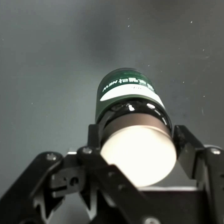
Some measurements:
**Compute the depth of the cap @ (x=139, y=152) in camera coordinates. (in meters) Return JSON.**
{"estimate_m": 0.159}

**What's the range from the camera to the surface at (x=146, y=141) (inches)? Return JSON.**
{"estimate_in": 6.1}

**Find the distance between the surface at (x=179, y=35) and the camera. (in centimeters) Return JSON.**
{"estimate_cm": 45.2}

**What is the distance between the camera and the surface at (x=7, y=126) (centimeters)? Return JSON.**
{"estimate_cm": 45.9}

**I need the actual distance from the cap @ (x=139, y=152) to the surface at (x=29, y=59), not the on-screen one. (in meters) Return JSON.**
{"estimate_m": 0.348}

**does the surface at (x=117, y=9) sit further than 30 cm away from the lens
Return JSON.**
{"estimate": true}

